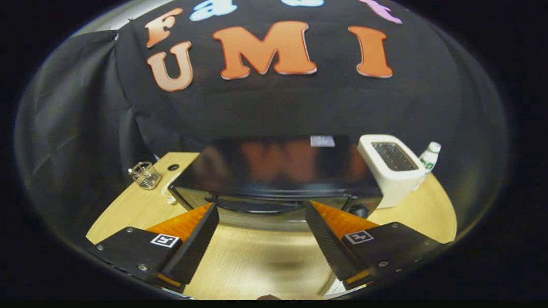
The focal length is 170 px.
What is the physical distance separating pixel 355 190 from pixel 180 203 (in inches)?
12.96

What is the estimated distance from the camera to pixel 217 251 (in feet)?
1.10

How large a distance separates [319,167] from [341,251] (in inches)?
9.40

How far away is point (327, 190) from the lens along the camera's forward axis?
0.824 ft

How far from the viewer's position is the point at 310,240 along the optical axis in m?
0.33

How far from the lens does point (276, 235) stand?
36.1 cm

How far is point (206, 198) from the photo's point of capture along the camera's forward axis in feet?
0.90

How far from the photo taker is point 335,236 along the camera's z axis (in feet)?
0.31

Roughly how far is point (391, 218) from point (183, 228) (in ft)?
1.48

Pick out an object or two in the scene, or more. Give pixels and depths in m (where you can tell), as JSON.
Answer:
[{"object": "white slot toaster", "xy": [391, 167]}, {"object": "white plastic bottle", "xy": [429, 155]}, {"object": "light wooden table", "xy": [256, 261], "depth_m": 0.307}, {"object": "small wire basket", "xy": [145, 175]}, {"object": "black cloth wall", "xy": [288, 104]}]

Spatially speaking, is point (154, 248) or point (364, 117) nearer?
point (154, 248)

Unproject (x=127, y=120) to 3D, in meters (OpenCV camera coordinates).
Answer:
(-0.927, -0.233, 0.765)

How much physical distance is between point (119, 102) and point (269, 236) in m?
1.17

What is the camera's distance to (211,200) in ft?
0.90

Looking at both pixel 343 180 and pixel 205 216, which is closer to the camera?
pixel 205 216

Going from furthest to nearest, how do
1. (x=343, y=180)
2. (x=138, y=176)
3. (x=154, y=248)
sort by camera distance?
(x=138, y=176), (x=343, y=180), (x=154, y=248)

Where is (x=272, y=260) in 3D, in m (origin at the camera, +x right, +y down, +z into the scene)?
(0.003, 0.268, 0.305)

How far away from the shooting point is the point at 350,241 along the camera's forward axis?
80 millimetres
